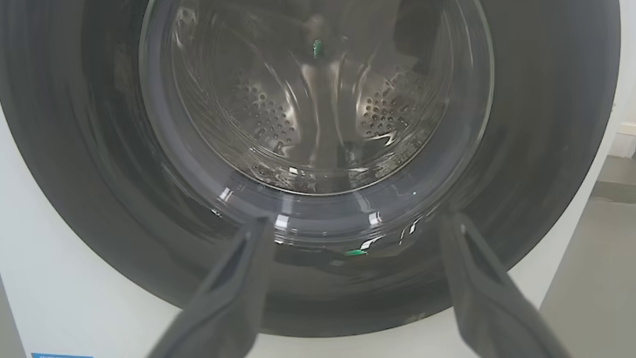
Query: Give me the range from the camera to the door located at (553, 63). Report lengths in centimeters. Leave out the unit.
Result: 30.7
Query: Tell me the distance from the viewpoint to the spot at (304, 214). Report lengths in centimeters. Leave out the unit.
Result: 45.0
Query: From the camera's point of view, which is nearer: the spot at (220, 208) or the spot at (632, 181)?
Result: spot at (220, 208)
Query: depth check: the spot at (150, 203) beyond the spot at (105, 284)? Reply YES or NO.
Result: NO.
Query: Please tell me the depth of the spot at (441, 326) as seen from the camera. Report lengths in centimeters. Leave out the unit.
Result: 49.9
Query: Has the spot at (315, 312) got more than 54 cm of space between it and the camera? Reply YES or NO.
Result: NO.
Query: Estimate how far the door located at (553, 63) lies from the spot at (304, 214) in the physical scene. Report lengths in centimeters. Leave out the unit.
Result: 27.0
